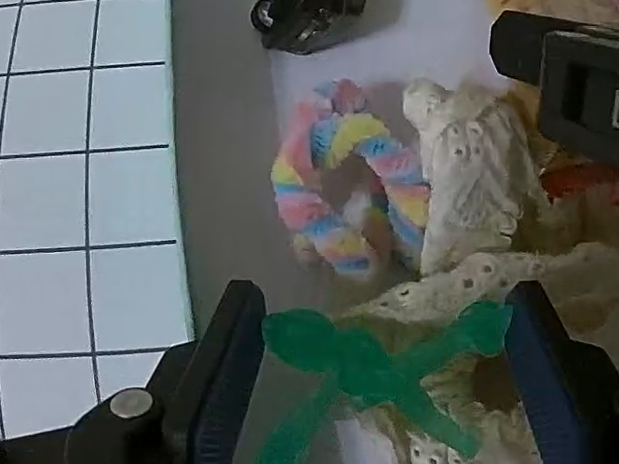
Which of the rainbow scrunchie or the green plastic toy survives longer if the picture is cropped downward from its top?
the green plastic toy
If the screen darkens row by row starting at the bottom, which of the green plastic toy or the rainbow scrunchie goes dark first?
the green plastic toy
